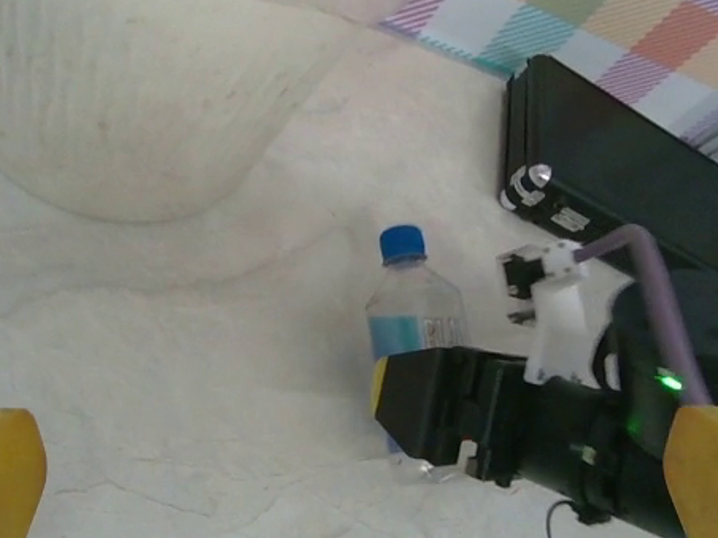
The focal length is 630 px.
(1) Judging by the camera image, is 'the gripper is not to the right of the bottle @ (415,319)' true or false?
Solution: True
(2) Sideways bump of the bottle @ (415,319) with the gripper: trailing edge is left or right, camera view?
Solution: Left
